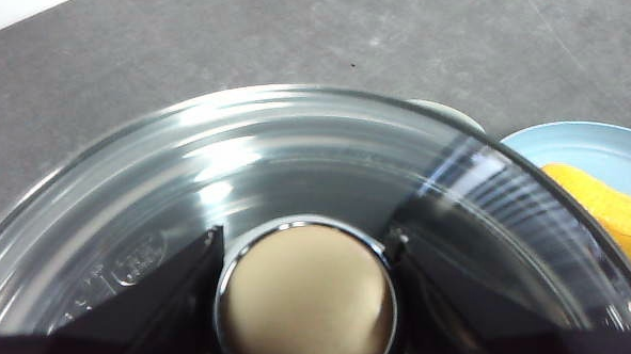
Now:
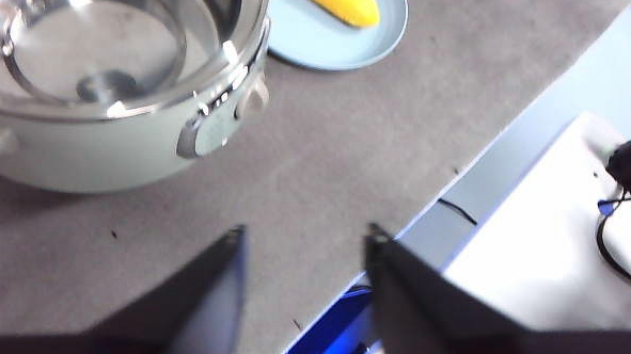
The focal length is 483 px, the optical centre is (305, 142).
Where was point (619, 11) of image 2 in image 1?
out of view
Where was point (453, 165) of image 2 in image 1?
out of view
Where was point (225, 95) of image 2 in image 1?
out of view
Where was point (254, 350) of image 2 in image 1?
out of view
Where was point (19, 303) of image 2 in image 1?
out of view
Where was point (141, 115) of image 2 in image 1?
out of view
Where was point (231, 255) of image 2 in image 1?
on the gripper
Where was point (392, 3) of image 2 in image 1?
out of view
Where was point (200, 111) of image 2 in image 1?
out of view
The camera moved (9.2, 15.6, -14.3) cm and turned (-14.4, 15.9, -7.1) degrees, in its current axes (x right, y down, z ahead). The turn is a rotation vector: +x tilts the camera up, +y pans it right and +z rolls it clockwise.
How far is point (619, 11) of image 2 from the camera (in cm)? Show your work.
In image 1: out of view, so can't triangulate
Estimated depth: about 65.6 cm
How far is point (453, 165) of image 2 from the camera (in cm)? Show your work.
In image 1: out of view, so can't triangulate
Estimated depth: about 48.6 cm
